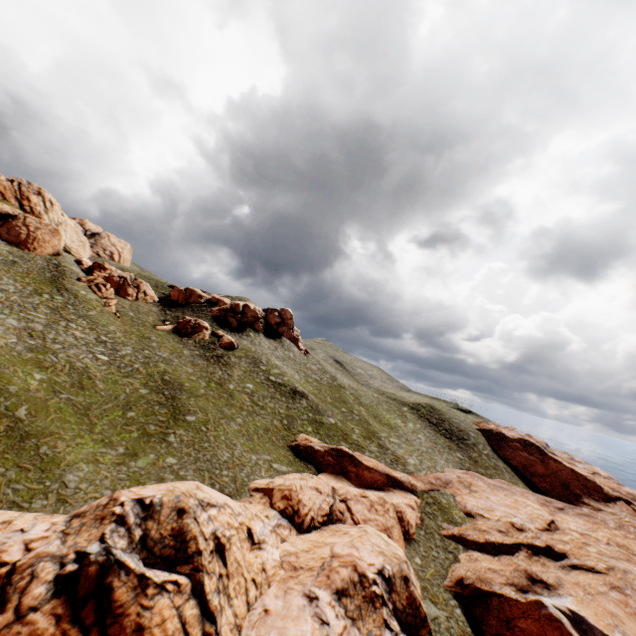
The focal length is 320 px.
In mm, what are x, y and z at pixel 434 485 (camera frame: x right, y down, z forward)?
(16753, 24024, 45625)

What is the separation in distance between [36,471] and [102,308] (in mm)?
32856

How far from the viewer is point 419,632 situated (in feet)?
72.8

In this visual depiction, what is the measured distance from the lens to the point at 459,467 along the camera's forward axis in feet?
184

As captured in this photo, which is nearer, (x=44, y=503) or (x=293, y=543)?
(x=44, y=503)

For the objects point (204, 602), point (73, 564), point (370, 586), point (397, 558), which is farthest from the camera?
point (397, 558)

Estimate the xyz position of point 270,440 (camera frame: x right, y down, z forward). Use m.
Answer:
(-6.18, 16.06, 41.62)

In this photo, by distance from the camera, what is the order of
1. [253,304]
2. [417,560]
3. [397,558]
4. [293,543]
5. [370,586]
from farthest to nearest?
[253,304] → [417,560] → [293,543] → [397,558] → [370,586]

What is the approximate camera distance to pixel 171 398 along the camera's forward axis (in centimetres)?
3994

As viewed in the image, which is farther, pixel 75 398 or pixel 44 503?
pixel 75 398

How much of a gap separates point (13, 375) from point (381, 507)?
129ft

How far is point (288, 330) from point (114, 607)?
6341 centimetres

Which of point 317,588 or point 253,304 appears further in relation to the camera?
point 253,304

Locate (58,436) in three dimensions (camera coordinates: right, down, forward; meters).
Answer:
(-22.57, 10.32, 27.62)

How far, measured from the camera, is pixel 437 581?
30.9 meters

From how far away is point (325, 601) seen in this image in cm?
2027

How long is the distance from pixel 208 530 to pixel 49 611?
778 centimetres

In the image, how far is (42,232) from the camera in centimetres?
5456

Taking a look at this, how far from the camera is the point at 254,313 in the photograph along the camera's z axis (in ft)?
227

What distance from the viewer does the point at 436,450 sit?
2299 inches

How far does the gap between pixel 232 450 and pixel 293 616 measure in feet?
60.4

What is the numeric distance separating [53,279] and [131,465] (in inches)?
1452

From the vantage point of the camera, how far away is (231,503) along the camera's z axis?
24.0 metres
